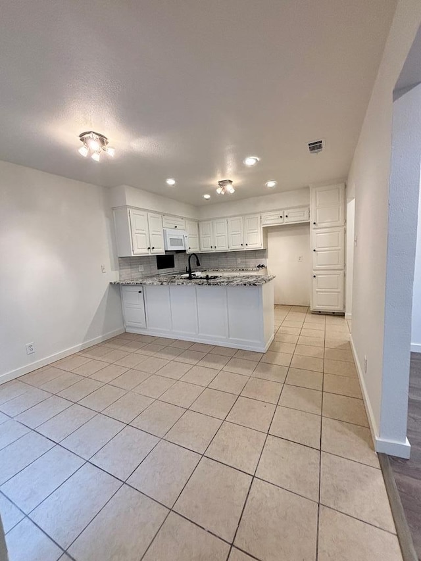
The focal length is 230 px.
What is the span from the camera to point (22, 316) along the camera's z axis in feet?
9.11

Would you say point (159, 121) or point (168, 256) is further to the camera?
point (168, 256)

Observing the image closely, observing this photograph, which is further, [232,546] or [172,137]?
[172,137]

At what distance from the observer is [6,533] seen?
1.15m

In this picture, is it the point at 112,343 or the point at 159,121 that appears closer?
the point at 159,121

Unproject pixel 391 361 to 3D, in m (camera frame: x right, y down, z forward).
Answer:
(1.07, 0.48, 1.35)

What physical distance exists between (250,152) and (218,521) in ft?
10.4

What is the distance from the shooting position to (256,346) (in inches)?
118

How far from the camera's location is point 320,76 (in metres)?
1.56

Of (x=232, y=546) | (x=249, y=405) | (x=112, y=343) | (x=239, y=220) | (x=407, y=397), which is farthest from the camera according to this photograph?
(x=239, y=220)

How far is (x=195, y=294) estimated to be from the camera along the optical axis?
3373 mm

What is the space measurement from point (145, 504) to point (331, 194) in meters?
4.60

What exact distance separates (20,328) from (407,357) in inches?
146

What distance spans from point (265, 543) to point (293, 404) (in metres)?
1.04

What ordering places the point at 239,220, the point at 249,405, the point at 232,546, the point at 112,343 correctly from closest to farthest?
the point at 232,546, the point at 249,405, the point at 112,343, the point at 239,220

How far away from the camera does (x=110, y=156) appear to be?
2.54 meters

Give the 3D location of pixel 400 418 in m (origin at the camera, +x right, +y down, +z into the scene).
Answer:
(1.15, 0.83, 1.38)

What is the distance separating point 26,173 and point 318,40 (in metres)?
3.21

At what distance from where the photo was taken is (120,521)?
1.17 metres

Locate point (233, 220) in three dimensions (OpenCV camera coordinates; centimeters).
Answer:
(51, -136, 521)

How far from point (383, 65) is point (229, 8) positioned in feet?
3.27

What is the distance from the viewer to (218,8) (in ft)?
3.58

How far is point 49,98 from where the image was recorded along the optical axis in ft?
5.36
